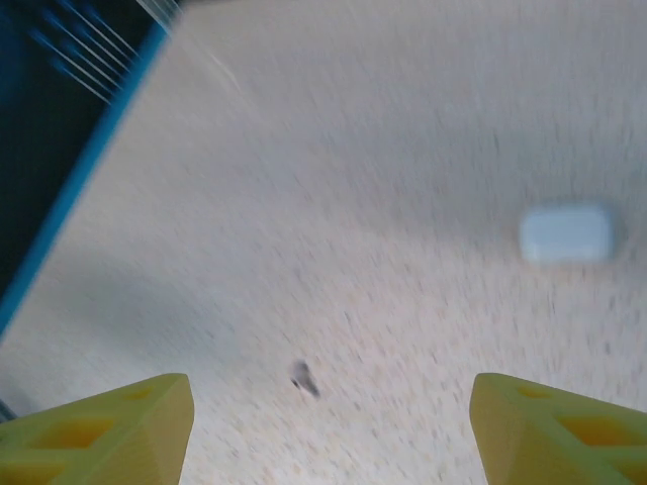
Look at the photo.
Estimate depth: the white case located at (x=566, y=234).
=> It's 10.9 in away.
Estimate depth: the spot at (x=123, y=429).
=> It's 2.6 in away.
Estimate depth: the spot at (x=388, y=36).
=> It's 18.0 in away.
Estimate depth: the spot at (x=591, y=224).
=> It's 10.6 in away.
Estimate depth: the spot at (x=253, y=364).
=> It's 14.7 in away.
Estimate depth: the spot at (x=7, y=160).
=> It's 24.1 in away.
